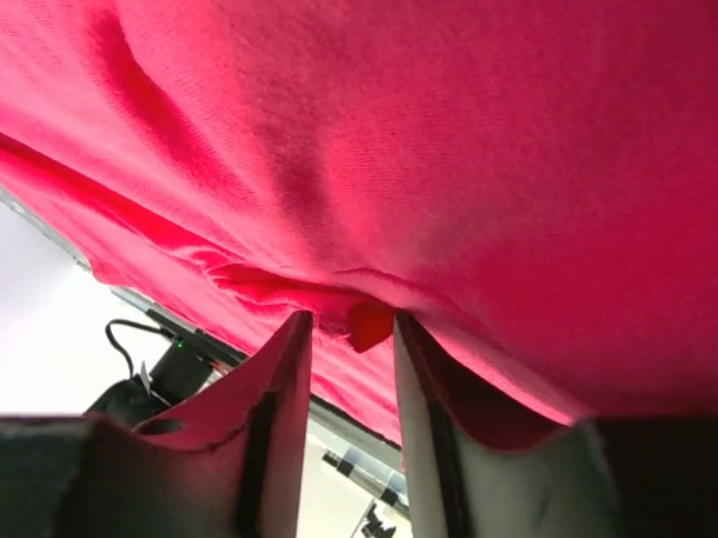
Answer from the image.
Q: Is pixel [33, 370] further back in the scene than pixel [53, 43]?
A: Yes.
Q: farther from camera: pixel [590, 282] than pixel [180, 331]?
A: No.
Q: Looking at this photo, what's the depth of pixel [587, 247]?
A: About 65 millimeters from the camera.
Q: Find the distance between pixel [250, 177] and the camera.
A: Pixel [250, 177] sits about 94 millimeters away.
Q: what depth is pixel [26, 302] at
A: About 814 millimeters.
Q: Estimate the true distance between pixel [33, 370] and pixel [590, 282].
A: About 969 millimeters apart.
